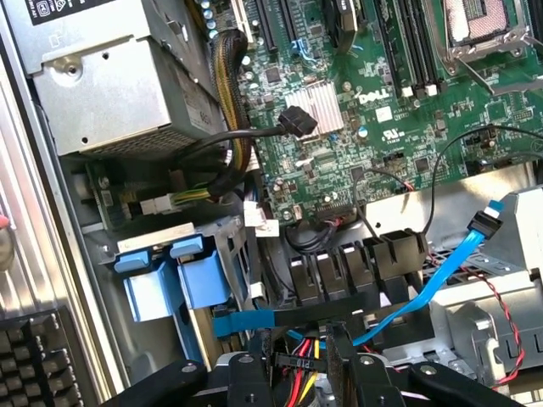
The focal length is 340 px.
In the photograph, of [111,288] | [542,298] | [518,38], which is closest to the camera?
[111,288]

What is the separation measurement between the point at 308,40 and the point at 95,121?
0.210 metres

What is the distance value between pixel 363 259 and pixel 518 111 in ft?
0.674

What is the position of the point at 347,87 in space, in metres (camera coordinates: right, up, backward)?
(0.069, 0.108, -0.301)

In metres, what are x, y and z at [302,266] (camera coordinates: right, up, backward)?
(0.023, -0.043, -0.245)

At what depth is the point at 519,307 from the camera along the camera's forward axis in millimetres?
230

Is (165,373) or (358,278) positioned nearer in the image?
(165,373)

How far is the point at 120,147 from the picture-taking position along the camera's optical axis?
0.620ft

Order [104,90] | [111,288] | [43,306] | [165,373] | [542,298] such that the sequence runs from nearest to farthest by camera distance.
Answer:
[165,373], [104,90], [111,288], [542,298], [43,306]

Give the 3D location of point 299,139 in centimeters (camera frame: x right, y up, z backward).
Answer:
(2.6, 6.2, -30.3)

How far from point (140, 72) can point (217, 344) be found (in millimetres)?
153

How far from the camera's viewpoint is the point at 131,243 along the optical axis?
0.603ft

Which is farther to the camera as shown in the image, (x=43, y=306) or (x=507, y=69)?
(x=43, y=306)

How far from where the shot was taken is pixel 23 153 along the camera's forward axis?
352 millimetres

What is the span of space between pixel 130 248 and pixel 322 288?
0.137 metres

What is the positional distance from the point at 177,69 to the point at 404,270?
203 millimetres

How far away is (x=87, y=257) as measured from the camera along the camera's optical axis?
0.177 m

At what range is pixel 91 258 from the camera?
179 mm

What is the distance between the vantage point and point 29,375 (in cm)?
32.7

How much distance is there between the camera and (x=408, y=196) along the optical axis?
0.325 m

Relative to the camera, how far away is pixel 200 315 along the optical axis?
19.0cm

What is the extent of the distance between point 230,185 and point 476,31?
254 mm

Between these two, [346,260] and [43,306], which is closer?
[346,260]
